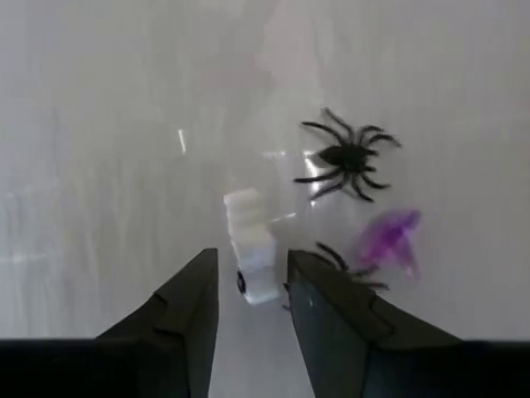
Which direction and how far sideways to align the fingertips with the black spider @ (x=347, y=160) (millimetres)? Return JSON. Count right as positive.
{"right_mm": 30}
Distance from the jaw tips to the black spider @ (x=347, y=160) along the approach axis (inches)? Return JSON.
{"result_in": 0.7}
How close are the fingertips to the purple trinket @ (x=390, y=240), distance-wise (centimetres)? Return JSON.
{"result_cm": 4.6}
